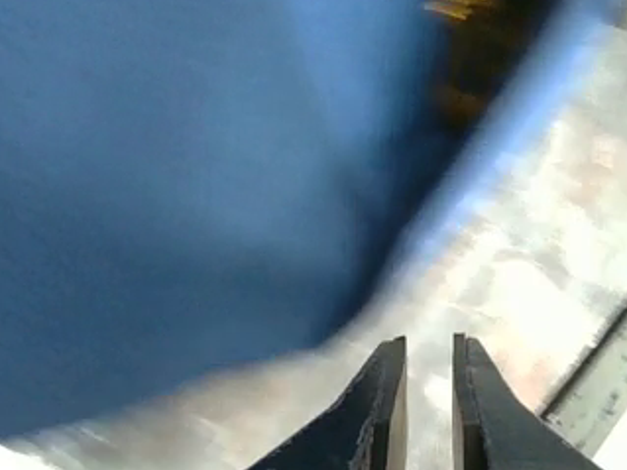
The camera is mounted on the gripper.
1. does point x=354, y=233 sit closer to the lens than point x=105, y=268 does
No.
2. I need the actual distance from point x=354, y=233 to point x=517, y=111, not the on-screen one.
4.5 cm.
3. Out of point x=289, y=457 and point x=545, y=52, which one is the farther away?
Point x=545, y=52.
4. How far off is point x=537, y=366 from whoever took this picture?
26.9 cm.
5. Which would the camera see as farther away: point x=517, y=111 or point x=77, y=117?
Point x=517, y=111.
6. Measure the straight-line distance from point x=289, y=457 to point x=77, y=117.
4.6 cm.
